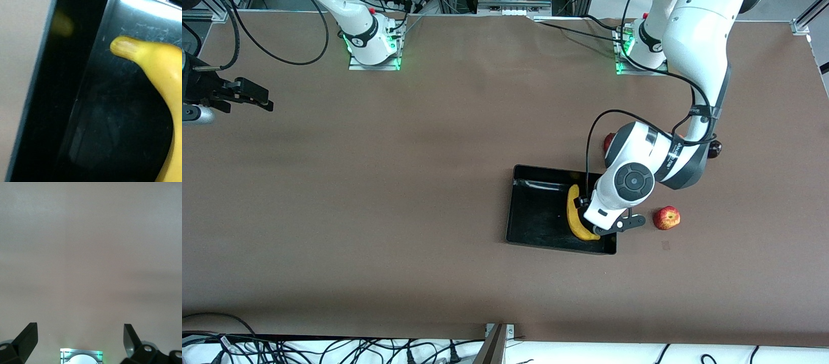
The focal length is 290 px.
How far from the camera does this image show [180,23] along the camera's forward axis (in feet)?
0.79

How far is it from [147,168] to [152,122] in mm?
47

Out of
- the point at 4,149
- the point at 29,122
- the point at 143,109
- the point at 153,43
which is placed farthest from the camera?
the point at 4,149

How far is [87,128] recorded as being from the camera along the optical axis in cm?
27.3

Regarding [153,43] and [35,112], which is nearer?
[35,112]

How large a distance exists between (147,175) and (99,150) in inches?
2.08

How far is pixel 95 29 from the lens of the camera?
246mm

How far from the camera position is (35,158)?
221 mm

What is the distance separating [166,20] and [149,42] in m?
0.03

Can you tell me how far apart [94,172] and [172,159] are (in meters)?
0.09

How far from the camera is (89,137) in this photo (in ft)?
0.90

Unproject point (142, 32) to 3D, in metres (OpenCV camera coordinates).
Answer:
(0.044, -0.050, 0.247)

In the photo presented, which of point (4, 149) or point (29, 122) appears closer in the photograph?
point (29, 122)

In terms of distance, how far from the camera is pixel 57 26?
0.563 feet

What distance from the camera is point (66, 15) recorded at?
17.8cm

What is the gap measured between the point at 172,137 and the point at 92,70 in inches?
3.68

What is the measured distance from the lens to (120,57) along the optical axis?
0.836ft

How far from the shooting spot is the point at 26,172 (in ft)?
0.70

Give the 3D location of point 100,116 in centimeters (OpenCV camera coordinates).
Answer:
(1.0, 2.4, 26.8)

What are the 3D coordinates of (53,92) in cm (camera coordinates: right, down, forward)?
(-2.6, 0.2, 20.4)

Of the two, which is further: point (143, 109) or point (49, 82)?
point (143, 109)

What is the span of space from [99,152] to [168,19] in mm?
138

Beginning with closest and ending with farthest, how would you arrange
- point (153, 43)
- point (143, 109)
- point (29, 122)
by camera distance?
point (29, 122), point (153, 43), point (143, 109)
